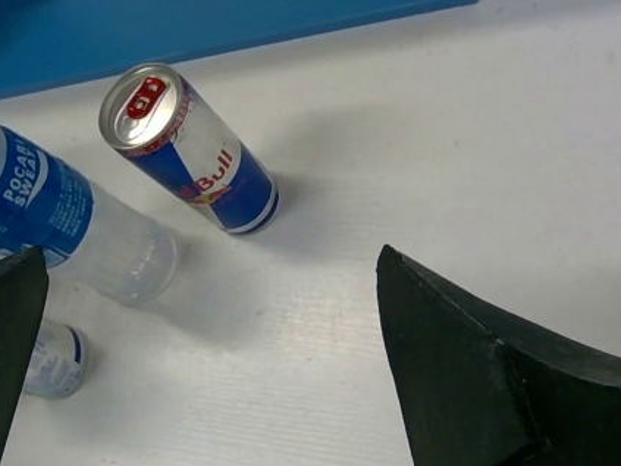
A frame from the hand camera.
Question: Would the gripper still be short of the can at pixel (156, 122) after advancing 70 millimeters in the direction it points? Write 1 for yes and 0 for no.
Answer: 1

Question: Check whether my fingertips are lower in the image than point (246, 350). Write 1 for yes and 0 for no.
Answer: 0

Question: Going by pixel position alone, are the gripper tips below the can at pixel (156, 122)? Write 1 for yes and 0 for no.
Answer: 1

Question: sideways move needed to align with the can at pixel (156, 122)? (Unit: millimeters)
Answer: left by 33 millimeters

